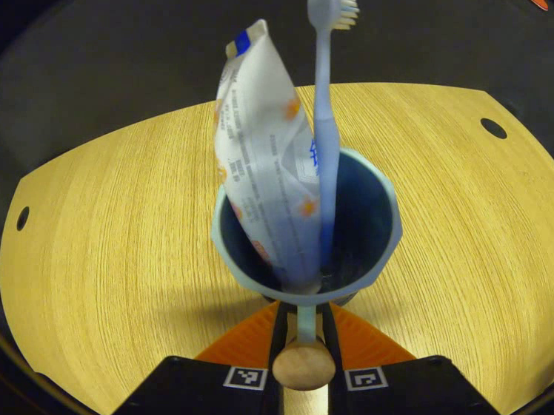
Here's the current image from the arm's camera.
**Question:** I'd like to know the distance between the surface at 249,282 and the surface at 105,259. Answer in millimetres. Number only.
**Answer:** 260

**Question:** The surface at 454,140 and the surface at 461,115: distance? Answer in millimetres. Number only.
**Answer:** 113

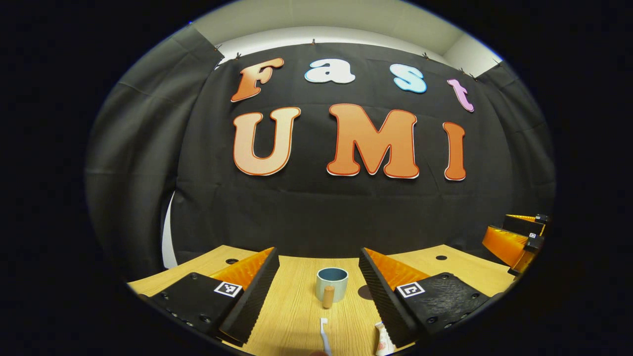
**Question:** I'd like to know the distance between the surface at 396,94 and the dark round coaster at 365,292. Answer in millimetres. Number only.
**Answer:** 896

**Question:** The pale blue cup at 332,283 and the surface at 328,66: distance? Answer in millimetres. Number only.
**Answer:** 962

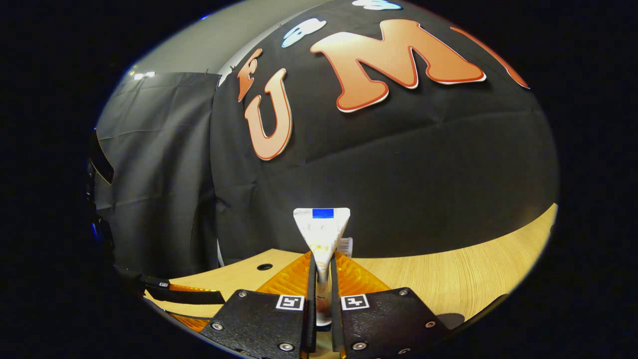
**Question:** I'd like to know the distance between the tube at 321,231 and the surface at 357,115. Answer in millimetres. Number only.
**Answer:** 257

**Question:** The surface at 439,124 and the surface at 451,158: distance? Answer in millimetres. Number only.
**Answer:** 69

